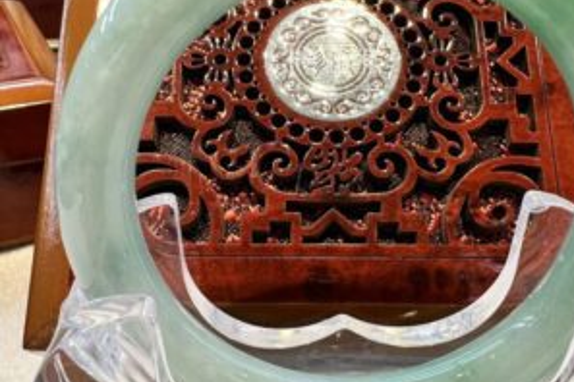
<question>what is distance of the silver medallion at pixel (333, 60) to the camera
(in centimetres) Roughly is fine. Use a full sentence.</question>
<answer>From the viewpoint of this photo, the silver medallion at pixel (333, 60) is 20 centimetres away.</answer>
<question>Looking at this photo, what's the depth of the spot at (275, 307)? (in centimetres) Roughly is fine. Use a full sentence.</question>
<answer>The depth of the spot at (275, 307) is 19 centimetres.</answer>
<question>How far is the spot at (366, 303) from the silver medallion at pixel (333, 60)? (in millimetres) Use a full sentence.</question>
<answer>The silver medallion at pixel (333, 60) lies at a distance from the spot at (366, 303) of about 38 millimetres.</answer>
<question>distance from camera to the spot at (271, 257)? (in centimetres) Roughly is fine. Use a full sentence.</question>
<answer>Looking through the camera, the spot at (271, 257) is about 19 centimetres away.</answer>
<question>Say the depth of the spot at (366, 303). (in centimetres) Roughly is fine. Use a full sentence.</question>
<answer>The estimated depth of the spot at (366, 303) from the camera is 19 centimetres.</answer>
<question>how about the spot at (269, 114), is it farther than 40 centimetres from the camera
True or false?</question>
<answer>false</answer>
